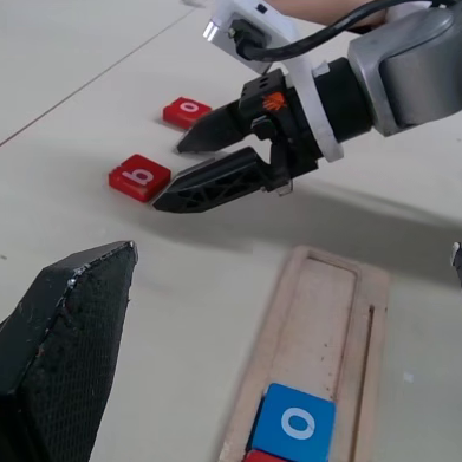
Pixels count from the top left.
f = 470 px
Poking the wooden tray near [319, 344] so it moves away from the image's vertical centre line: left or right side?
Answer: left
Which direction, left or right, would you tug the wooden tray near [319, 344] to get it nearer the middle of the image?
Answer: left
